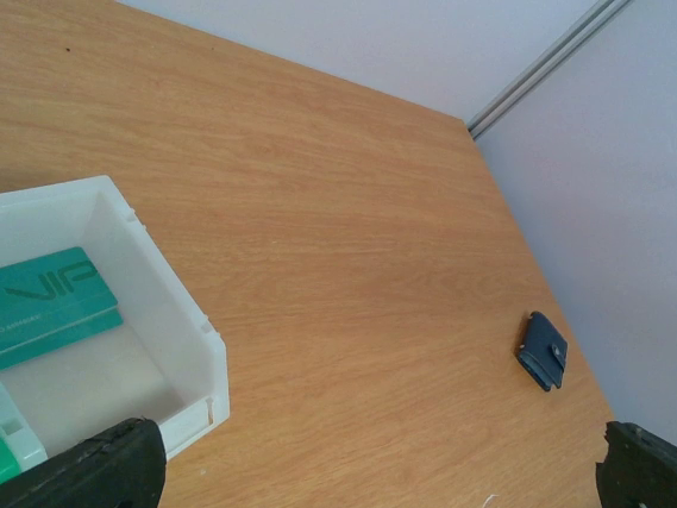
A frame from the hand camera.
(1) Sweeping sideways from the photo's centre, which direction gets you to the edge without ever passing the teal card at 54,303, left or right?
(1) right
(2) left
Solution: 1
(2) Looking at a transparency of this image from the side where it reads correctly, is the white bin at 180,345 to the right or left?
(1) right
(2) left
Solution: 2
